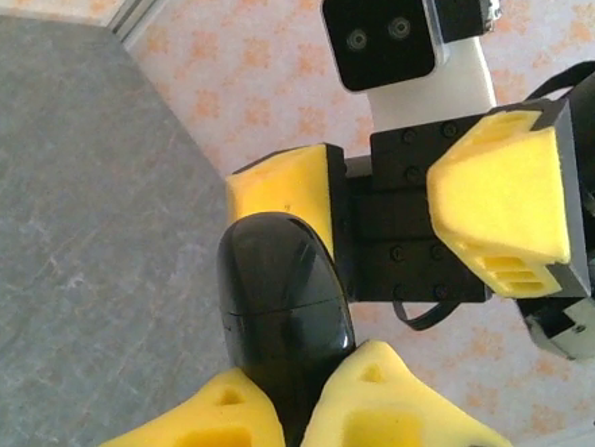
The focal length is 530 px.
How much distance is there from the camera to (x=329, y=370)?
0.282 ft

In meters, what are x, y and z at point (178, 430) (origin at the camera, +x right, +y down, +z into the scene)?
(-0.016, 0.027, 0.071)

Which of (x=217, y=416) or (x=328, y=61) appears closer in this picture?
(x=217, y=416)

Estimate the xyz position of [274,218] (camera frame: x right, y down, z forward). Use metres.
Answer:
(-0.004, -0.001, 0.099)

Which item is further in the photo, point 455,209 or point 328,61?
point 328,61

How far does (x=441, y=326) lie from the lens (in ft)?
2.711

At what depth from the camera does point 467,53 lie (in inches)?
7.97

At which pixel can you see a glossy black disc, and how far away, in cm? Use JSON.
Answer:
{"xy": [282, 303], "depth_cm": 8.6}

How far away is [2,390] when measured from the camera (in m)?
0.418

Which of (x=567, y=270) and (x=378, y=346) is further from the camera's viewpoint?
(x=567, y=270)

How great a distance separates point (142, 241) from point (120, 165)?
116 millimetres

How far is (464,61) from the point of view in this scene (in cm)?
20.3

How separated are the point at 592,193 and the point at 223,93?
0.699 m

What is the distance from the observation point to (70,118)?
65.7 cm

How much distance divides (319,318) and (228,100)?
81.3cm

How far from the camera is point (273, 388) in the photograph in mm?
85

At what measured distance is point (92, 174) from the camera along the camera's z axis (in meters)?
0.629

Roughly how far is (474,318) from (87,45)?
0.711 metres
